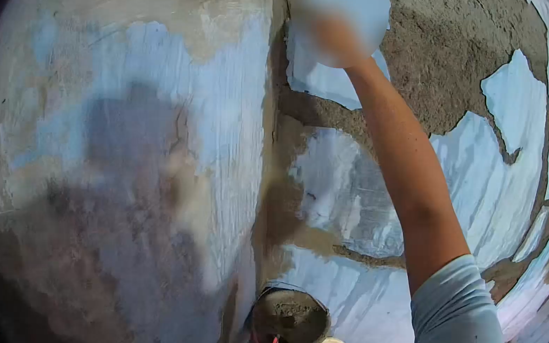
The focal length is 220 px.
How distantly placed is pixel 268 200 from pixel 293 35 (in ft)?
1.36

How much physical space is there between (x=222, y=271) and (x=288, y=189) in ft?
0.87

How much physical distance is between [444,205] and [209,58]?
330 mm

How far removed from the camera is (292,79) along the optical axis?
441mm

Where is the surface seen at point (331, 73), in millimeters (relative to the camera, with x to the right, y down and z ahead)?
(117, -210, 412)

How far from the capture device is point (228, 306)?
41.4 cm

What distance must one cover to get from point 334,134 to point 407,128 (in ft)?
0.81

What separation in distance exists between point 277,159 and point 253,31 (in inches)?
11.89

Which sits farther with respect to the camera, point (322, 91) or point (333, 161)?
point (333, 161)

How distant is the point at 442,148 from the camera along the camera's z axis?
0.39m

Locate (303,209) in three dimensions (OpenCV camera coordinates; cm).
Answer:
(7.6, 10.1, 55.4)

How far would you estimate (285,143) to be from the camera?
0.50 metres

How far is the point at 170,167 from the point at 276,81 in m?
0.34

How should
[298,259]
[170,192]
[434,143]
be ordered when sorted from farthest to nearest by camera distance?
[298,259]
[434,143]
[170,192]

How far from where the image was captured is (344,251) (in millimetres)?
568

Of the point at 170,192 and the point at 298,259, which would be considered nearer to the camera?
the point at 170,192

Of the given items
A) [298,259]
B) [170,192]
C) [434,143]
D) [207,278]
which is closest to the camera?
[170,192]

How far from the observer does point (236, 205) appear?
15.25 inches

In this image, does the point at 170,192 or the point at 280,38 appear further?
the point at 280,38

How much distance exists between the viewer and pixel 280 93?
461 mm

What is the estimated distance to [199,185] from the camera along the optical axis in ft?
0.86

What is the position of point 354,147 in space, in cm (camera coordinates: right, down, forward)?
(18.0, -5.4, 46.1)

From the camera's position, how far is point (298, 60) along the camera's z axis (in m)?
0.42
